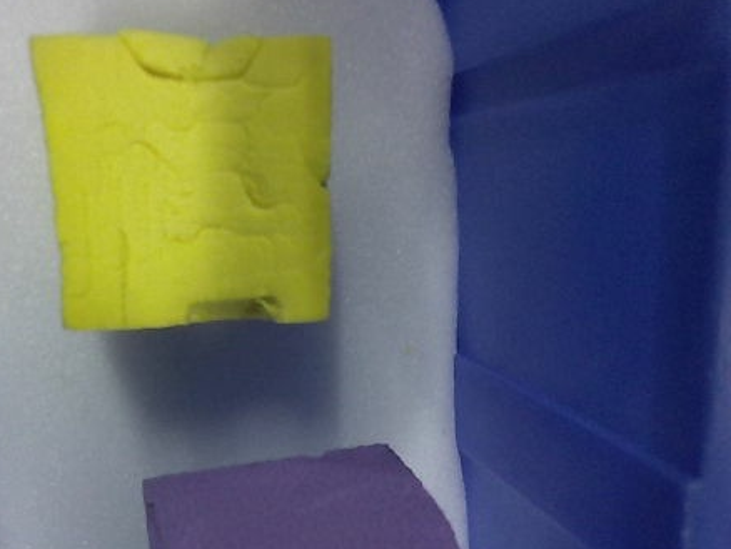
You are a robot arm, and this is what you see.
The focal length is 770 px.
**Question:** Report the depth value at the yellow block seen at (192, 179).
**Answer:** about 6.3 in

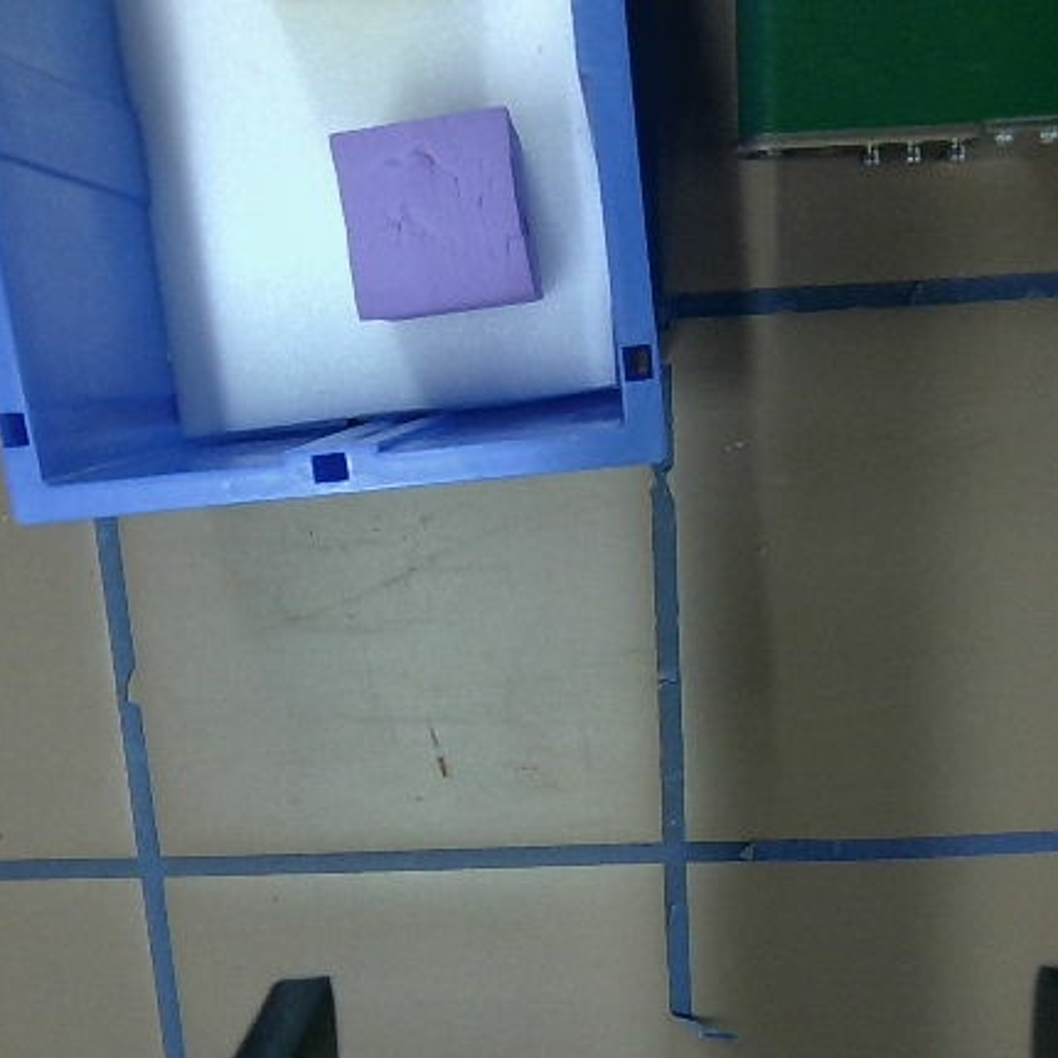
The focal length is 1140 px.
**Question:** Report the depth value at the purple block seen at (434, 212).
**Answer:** about 14.5 in

